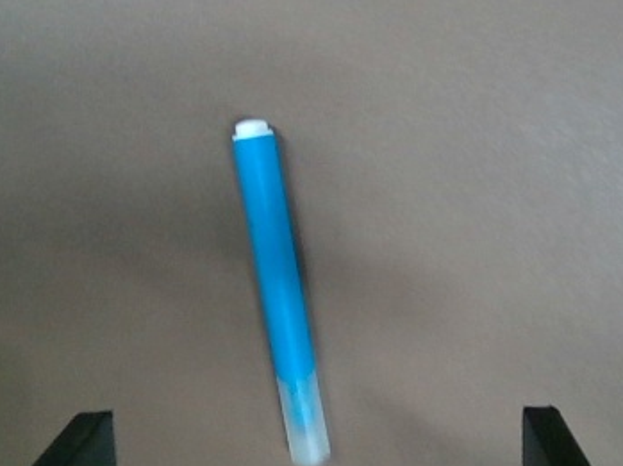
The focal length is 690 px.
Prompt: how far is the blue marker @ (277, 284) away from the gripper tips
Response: 9.8 cm.

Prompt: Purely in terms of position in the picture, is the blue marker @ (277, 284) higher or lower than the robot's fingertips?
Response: Higher.

